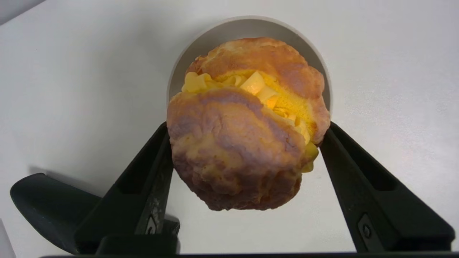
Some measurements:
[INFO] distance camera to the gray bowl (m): 0.171
